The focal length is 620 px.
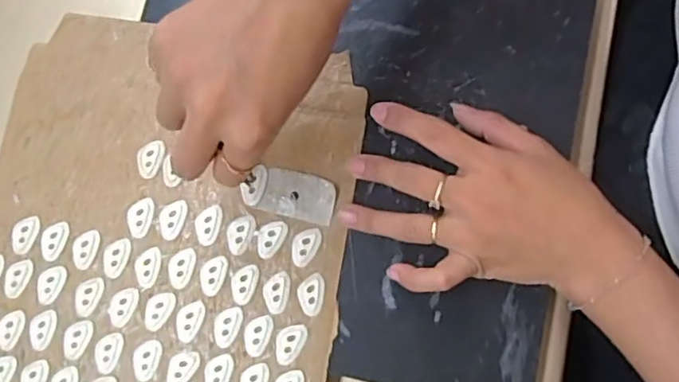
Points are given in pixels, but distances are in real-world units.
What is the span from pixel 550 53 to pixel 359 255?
0.602 ft

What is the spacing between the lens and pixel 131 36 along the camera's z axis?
42.9 cm

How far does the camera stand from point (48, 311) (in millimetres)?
395

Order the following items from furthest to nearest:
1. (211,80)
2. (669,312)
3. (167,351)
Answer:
(167,351) > (669,312) > (211,80)

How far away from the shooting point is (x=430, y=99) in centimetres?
40.9

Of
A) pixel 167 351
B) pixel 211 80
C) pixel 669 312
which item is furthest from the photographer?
pixel 167 351

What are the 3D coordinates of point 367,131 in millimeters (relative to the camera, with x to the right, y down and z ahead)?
(19, -39, 407)

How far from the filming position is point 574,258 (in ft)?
1.149

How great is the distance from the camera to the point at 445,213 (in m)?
0.366

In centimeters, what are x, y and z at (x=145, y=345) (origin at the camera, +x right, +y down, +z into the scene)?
(-12.1, 9.7, 38.8)

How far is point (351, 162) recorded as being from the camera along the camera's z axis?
0.398 m

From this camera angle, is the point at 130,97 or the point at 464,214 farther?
the point at 130,97

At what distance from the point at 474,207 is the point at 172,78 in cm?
17.8

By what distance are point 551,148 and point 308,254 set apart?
0.164 m

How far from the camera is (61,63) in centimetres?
42.9

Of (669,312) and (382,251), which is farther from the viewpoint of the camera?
(382,251)

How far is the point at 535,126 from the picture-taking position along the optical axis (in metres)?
0.399

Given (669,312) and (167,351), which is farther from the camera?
(167,351)

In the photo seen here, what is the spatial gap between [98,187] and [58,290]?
7.0cm

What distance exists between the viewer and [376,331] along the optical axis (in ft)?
1.266

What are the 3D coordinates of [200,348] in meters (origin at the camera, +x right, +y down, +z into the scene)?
(-0.087, 0.098, 0.387)

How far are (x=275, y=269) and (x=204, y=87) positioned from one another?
0.465ft

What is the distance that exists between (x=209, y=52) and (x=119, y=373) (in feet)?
0.711
